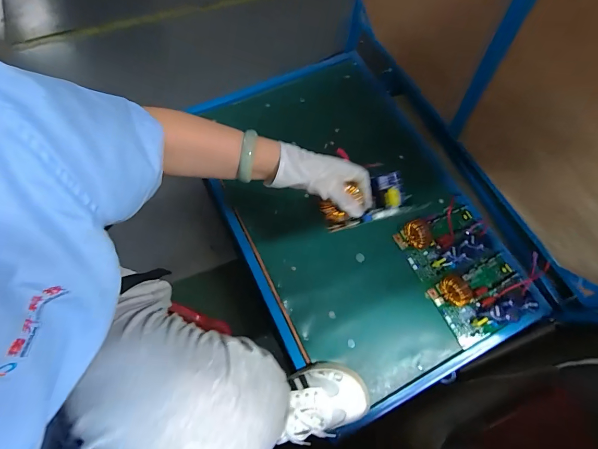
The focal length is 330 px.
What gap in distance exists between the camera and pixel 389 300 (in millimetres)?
722

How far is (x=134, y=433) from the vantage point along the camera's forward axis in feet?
0.887

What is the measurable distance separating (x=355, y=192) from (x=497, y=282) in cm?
46.8

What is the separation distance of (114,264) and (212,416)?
15.3cm

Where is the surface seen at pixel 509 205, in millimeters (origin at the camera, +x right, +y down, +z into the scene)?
(436, -38, 682)

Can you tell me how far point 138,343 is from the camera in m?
0.324

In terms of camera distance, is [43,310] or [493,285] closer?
[43,310]

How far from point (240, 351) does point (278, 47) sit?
153.0cm

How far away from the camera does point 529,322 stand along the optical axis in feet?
2.282

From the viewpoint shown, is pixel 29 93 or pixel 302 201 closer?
pixel 29 93

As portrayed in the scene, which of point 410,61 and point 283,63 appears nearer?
point 410,61

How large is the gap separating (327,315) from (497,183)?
17.69 inches

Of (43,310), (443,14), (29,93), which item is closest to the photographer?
(29,93)

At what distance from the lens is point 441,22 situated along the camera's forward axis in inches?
25.02

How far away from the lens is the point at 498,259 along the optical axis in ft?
2.409

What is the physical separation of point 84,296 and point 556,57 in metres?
0.630

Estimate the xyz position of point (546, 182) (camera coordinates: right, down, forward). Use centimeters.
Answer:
(42.3, -7.2, 56.1)

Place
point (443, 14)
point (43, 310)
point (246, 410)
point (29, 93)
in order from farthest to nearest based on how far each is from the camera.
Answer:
point (443, 14)
point (246, 410)
point (43, 310)
point (29, 93)

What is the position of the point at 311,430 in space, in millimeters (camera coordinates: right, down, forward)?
(21, 346, 553)

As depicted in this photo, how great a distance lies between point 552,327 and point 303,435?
1.857 feet

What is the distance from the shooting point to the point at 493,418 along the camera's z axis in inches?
21.46

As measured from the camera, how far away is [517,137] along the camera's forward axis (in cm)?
57.4

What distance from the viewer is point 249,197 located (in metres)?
0.792
